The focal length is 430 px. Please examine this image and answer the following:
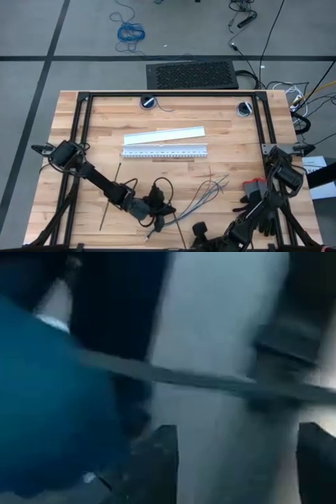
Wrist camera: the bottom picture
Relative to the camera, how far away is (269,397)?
0.119m

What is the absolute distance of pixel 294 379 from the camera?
0.119m

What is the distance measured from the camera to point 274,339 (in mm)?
121

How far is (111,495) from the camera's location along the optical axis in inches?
2.69

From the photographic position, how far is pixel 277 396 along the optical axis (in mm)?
119

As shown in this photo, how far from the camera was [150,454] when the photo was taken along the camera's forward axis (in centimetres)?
8.6

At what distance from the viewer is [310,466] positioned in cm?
9.3

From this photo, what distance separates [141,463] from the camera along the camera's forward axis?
81 millimetres
